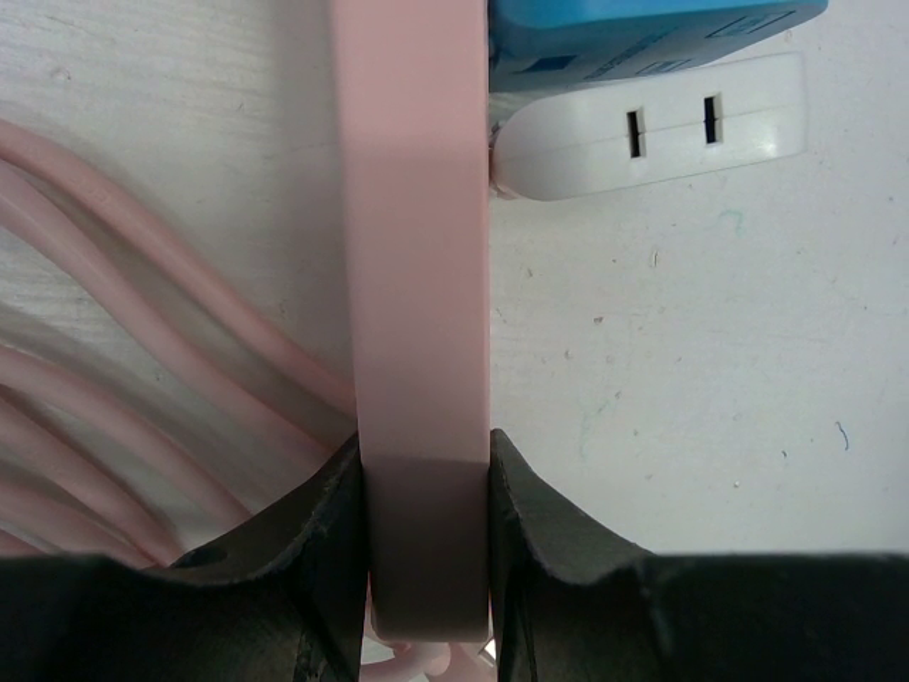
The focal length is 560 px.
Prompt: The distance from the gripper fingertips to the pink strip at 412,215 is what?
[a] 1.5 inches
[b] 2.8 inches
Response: [b]

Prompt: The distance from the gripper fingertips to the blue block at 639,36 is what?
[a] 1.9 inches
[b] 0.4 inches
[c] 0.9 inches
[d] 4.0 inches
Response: [d]

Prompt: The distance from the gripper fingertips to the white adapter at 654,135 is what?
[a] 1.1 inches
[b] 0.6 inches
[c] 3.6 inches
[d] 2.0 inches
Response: [c]

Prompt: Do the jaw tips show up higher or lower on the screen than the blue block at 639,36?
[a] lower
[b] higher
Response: [a]

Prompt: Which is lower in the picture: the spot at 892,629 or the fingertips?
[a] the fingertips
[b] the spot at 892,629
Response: [b]

